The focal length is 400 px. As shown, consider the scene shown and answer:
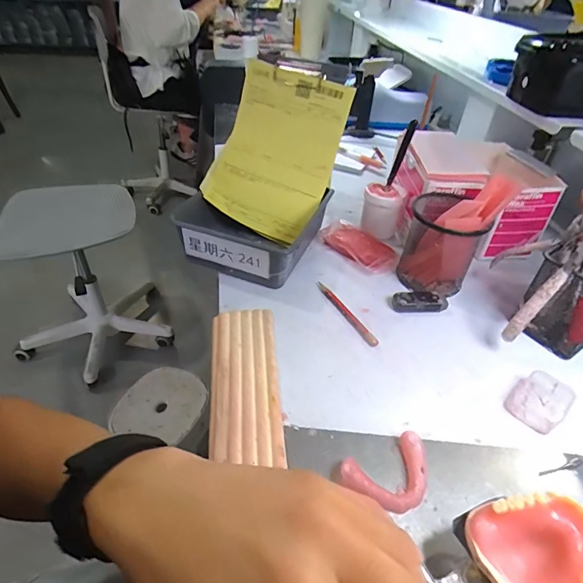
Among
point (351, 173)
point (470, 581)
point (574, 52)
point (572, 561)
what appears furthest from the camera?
point (351, 173)

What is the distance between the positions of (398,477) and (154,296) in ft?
4.85

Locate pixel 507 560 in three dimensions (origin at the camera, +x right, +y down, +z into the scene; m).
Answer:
(0.126, 0.157, 0.236)

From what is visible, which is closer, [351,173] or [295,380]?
[295,380]

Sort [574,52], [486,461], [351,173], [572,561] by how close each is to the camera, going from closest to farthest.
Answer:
[572,561]
[486,461]
[574,52]
[351,173]

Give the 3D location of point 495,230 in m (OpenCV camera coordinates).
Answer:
(0.265, -0.079, 0.526)

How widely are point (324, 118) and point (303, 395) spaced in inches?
13.97

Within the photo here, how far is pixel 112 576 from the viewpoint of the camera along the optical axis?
0.41 m

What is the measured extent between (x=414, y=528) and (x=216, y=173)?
0.45m

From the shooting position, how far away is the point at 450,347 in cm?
43.0

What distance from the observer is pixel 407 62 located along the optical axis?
4.024 feet

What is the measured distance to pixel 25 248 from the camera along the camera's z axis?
1.07 meters

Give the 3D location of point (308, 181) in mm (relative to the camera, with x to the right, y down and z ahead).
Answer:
(22, -146, 539)

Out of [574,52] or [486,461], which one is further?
[574,52]

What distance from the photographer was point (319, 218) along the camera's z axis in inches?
20.86

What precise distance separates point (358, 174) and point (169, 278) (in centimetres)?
111.8

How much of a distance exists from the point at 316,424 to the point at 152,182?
213.4 cm

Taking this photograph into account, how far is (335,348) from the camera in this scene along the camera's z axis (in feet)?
1.38

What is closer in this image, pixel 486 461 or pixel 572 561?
pixel 572 561

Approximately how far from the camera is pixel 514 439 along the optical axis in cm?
35.2

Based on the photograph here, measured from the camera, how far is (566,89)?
511 millimetres

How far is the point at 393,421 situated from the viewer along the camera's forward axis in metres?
0.36

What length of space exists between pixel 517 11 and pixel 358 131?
0.50m
